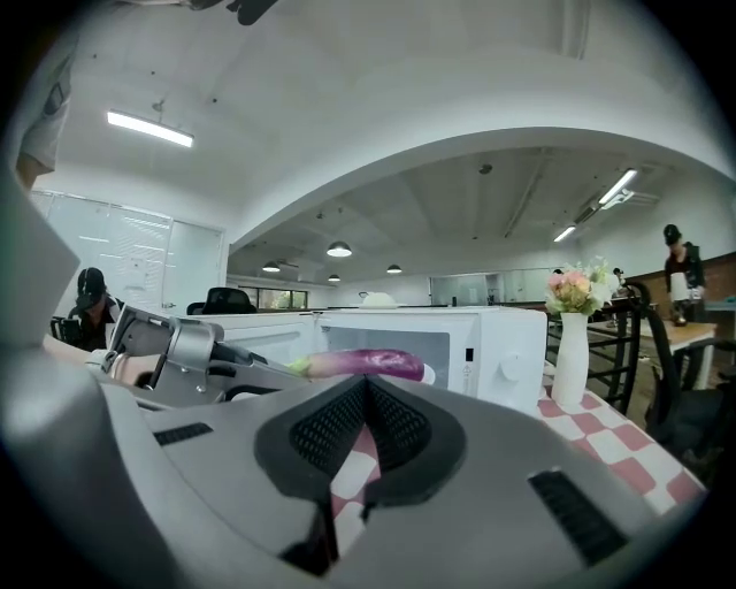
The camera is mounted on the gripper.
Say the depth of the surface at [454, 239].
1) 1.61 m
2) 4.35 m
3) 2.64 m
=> 2) 4.35 m
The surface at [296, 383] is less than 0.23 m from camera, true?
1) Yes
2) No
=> 1) Yes
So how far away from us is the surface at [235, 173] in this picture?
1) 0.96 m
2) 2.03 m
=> 2) 2.03 m
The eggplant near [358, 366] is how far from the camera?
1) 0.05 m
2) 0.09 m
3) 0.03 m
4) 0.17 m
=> 4) 0.17 m
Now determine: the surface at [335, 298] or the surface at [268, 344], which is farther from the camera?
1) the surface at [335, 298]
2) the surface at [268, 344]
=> 1) the surface at [335, 298]
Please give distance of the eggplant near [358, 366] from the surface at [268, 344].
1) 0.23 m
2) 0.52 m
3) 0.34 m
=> 1) 0.23 m
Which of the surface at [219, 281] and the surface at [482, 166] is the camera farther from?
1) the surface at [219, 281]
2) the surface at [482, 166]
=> 1) the surface at [219, 281]
